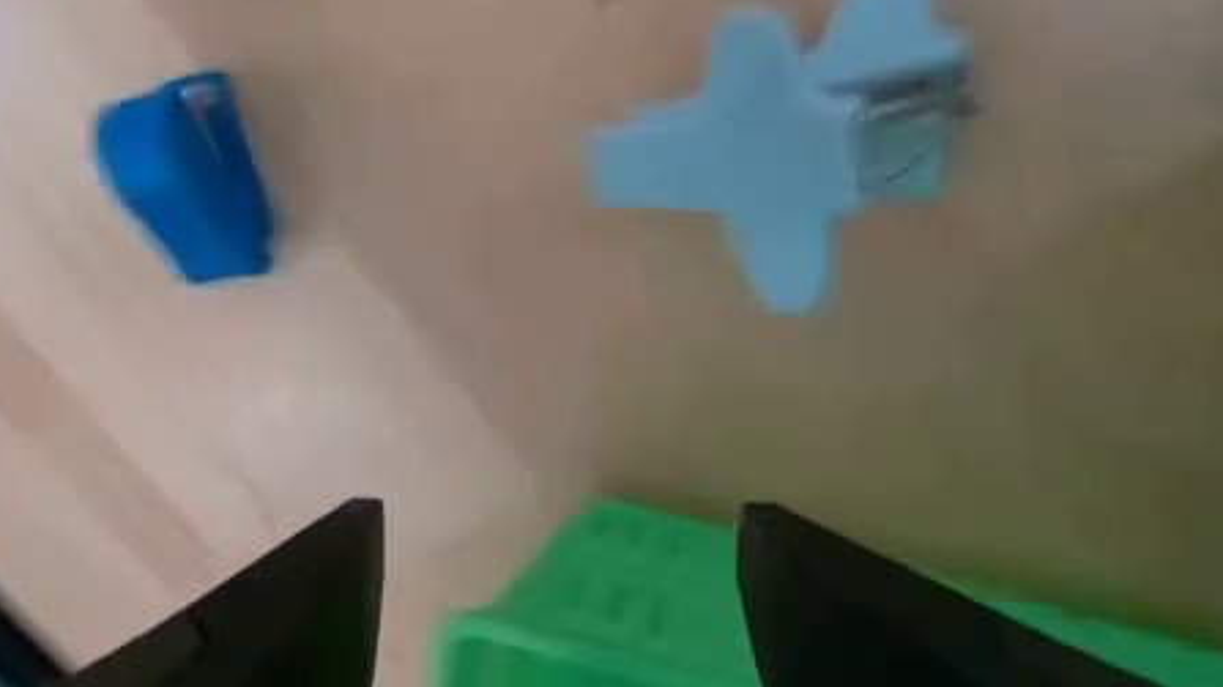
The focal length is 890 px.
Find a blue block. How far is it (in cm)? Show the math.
Pixel: (173, 146)
Endpoints: (153, 90), (216, 280)
Apparent size = √((216 − 153)² + (280 − 90)²) = 200 px
True size ≈ 3.6 cm
Distance from the camera = focal length × true size ÷ apparent size = 890 × 3.6 ÷ 200 = 16.0 cm
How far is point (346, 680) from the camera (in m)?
0.087
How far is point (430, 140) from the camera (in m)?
0.163
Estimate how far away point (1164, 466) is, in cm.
14.9
